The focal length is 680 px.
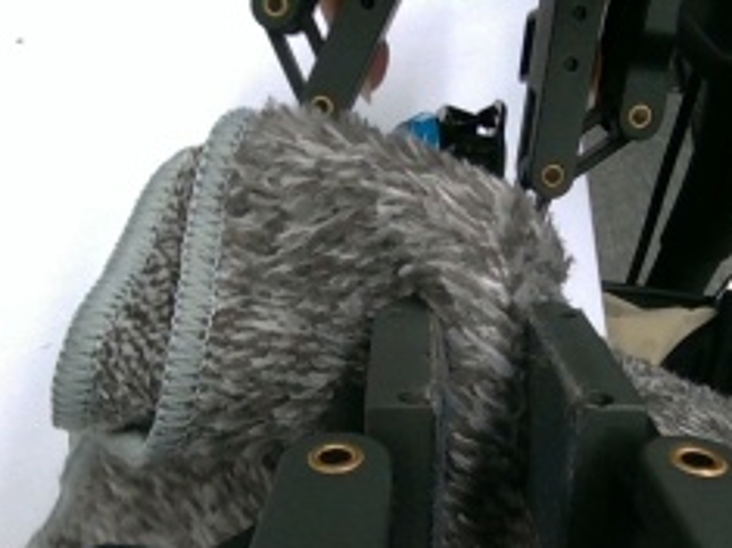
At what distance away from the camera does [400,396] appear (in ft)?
0.247

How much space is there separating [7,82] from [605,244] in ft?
3.406

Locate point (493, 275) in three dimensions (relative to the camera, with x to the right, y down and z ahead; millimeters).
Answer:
(18, 0, 93)

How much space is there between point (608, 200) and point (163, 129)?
1.071 meters

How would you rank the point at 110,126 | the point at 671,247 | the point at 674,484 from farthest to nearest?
1. the point at 671,247
2. the point at 110,126
3. the point at 674,484

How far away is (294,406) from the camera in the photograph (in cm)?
9.6

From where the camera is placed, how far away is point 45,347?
0.838 feet

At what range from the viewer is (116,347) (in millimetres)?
96

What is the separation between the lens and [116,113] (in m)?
0.314

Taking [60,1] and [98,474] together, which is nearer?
[98,474]

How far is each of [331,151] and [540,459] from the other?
0.168ft

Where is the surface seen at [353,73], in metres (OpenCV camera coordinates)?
(-0.002, -0.042, 0.146)

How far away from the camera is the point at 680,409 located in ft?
0.329

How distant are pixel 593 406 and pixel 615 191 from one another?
126.7cm

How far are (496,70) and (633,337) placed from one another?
0.180 metres

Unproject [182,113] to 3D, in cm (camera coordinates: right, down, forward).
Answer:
(-8.3, -7.3, 31.9)

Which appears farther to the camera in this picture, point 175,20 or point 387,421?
point 175,20

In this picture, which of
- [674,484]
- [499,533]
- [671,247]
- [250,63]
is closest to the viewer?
[674,484]

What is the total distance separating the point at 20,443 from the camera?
0.776 ft

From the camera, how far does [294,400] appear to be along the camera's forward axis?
0.096 m

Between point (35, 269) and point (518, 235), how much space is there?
0.227 metres

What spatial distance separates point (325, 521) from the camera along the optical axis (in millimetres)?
60

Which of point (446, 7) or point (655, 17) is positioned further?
point (446, 7)
